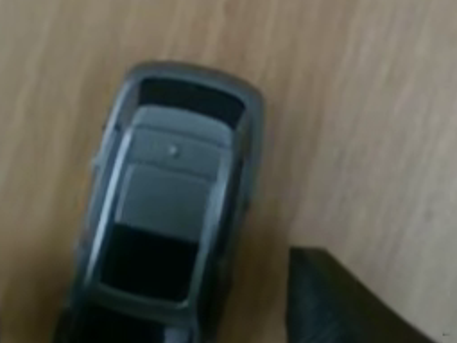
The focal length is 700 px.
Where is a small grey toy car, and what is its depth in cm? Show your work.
Pixel: (156, 266)
Edges: (79, 248), (227, 284)
Apparent size = √((227 − 79)² + (284 − 248)²) = 152 px
Real size ≈ 2.5 cm
Depth = focal length × real size ÷ apparent size = 700 × 2.5 ÷ 152 = 11.5 cm
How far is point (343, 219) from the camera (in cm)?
13.1
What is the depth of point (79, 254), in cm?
11.4
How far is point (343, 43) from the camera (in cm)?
13.2
